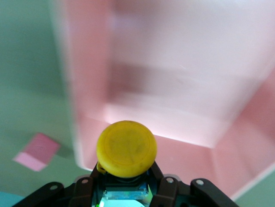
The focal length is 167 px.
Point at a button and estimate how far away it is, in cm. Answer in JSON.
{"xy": [126, 148], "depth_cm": 10.4}
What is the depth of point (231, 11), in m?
0.190
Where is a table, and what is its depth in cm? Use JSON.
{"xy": [25, 77], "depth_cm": 31.1}
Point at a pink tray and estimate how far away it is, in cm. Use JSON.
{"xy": [180, 86], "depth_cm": 26.2}
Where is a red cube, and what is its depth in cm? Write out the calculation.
Position in the image: (37, 151)
Endpoints: (27, 144), (49, 162)
Apparent span = √((49 − 27)² + (162 − 144)²) = 28 px
True span ≈ 6.7 cm
Depth = focal length × true span / apparent span = 167 × 6.7 / 28 = 40.0 cm
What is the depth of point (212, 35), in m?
0.209
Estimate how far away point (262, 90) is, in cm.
22.7
